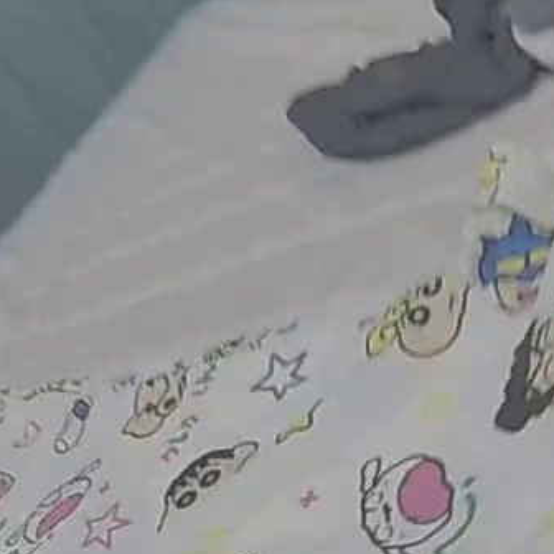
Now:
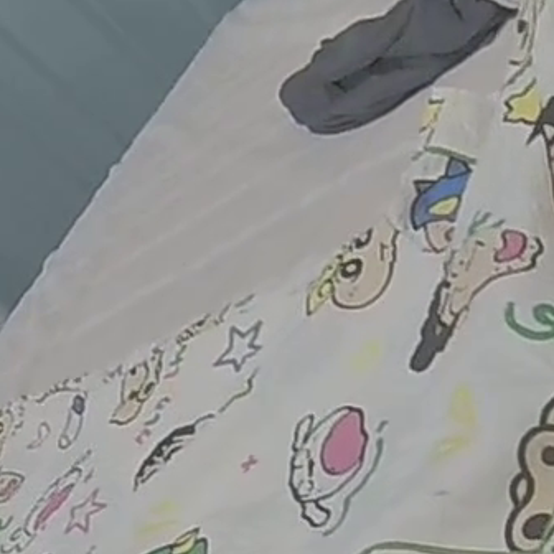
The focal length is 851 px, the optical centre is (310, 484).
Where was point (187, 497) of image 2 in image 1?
[237, 525]
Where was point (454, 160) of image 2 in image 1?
[519, 221]
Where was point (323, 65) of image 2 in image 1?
[352, 94]
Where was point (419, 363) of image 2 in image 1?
[508, 424]
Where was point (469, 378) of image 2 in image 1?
out of view
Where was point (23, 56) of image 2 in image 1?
out of view
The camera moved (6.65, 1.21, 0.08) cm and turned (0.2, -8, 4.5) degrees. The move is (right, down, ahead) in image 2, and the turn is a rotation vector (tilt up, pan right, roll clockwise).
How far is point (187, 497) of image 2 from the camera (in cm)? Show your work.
In image 1: (237, 525)
Lens distortion: small
Without the rotation = (237, 525) rotated by (-0.2, 8, -4.5) degrees = (359, 529)
Shift in x = 359 - 187 = 172 px
Pixels from centre = 359 - 310 = 49 px
Depth = (focal length * move right - pixels from centre * move ahead) / shift = (851 * 6.65 - 49 * 0.08) / 172 = (5659.15 - 3.92) / 172 = 5655.23 / 172 = 32.9 cm
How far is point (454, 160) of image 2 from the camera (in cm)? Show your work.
In image 1: (519, 221)
Lens distortion: too large to triangulate
Depth by eye ~ 32.7 cm
